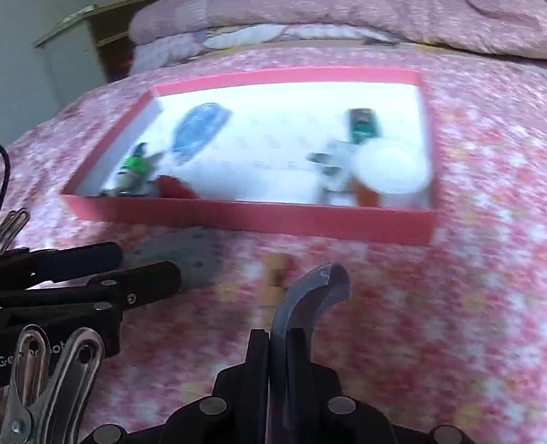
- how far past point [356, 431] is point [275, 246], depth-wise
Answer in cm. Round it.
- Approximately 14 cm
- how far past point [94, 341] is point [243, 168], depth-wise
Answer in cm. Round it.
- Approximately 18 cm
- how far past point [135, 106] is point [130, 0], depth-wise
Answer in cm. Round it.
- Approximately 96 cm
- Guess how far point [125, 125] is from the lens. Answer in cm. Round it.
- Approximately 32 cm
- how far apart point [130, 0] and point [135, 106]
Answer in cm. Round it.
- Approximately 147 cm
